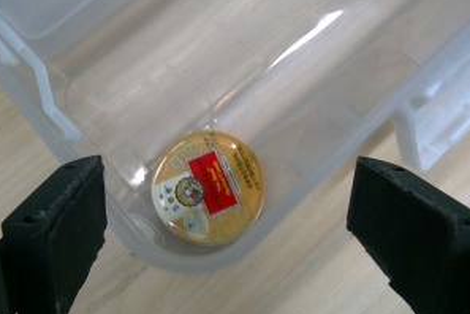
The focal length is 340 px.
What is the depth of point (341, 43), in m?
0.26
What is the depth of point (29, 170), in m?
0.25
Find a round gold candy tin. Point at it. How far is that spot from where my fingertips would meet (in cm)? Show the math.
Where the fingertips would meet: at (227, 178), depth ~ 11.4 cm
Round gold candy tin: at (208, 184), depth ~ 21.0 cm
Ahead = object depth - fingertip depth = 21.0 - 11.4 = 9.6 cm
Right of the fingertips ~ -0.3 cm
Down from the fingertips ~ 1.0 cm
Distance = sqrt(ahead**2 + right**2 + down**2) = sqrt(9.6**2 + (-0.3)**2 + 1.0**2) = 9.7 cm
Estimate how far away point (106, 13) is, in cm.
28.3
